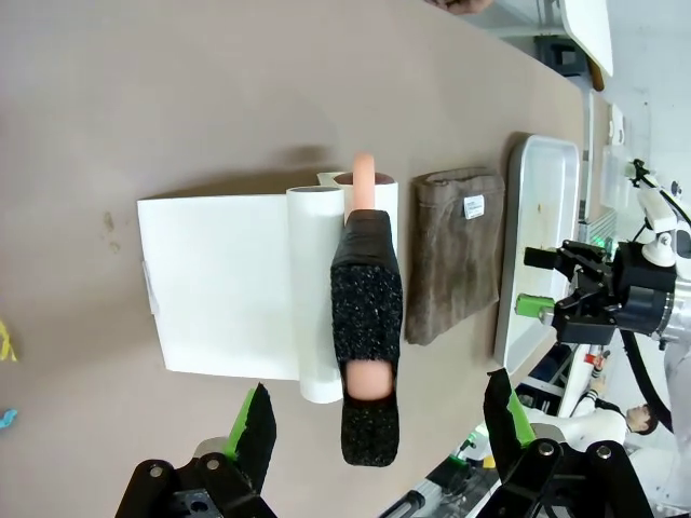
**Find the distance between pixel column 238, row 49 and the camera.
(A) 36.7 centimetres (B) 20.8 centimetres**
B

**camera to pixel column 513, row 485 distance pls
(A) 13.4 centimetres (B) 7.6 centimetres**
B

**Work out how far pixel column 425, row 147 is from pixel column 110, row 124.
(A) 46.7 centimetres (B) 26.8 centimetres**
B

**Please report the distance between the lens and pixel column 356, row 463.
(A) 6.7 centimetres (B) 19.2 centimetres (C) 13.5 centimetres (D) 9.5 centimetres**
C

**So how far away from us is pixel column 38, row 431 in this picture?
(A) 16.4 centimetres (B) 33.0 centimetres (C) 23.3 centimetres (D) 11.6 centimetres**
A

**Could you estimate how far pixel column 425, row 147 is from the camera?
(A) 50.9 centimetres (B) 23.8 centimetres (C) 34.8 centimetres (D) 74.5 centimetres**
C

